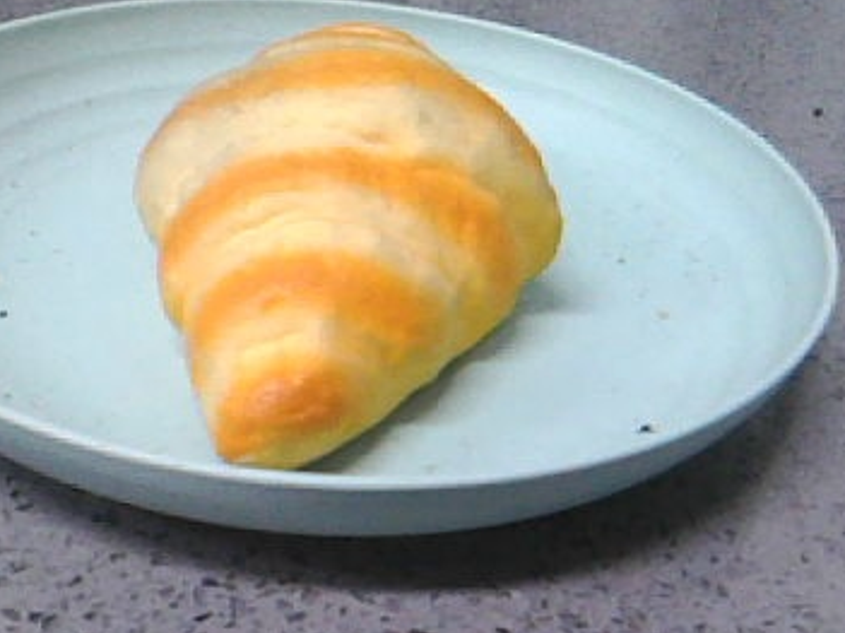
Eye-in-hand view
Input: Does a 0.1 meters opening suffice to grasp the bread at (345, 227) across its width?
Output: Yes
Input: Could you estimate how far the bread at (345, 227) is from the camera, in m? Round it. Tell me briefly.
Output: The bread at (345, 227) sits about 0.20 meters away.
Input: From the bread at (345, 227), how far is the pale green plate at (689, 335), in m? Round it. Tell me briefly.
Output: Approximately 0.08 meters.
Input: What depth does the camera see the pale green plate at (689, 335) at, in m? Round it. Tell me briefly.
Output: That's 0.25 meters.
